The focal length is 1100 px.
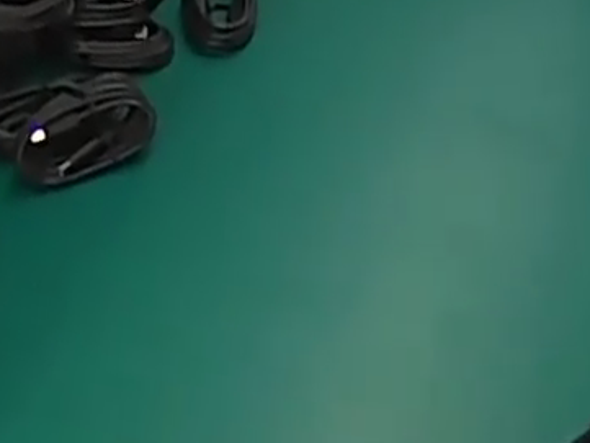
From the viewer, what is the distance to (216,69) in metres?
0.663

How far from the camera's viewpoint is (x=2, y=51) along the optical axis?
0.594m

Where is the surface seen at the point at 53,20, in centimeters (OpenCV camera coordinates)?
(-13.2, -11.0, 59.1)

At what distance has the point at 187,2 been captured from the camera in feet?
2.158

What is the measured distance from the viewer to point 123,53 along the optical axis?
2.079ft

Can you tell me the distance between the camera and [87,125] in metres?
0.576

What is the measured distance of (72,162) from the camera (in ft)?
1.883

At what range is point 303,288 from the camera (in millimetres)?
652

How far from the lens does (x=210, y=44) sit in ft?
2.091

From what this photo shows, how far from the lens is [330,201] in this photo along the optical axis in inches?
26.47

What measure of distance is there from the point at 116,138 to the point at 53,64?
66 mm

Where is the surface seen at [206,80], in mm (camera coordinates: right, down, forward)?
(-54, -85, 661)

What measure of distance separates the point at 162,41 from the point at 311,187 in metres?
0.128

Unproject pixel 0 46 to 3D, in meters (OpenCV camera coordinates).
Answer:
(-0.161, -0.096, 0.590)
